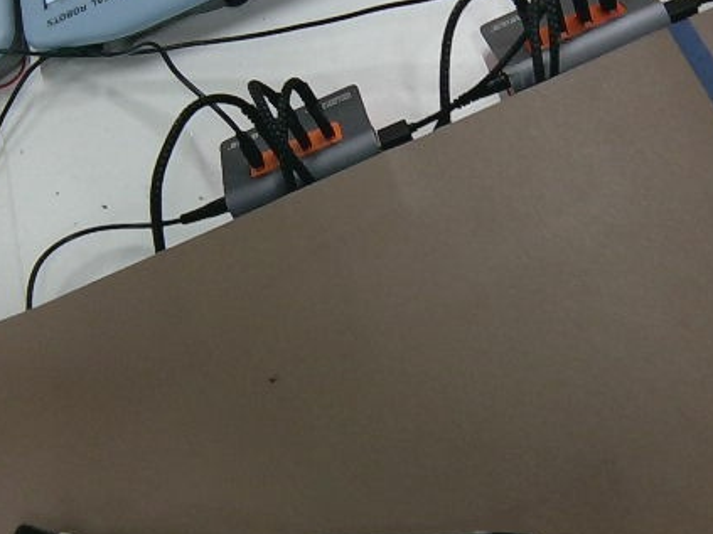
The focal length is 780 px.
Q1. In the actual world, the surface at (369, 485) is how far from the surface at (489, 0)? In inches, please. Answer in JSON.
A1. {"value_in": 12.7}

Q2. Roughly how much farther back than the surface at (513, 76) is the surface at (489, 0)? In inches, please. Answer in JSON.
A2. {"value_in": 2.9}

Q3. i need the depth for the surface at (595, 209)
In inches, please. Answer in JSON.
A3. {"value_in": 12.2}

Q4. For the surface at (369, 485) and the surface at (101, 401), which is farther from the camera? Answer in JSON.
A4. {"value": "surface at (101, 401)"}

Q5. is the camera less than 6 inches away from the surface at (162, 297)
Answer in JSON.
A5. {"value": false}

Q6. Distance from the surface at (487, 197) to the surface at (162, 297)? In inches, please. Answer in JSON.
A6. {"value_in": 6.0}

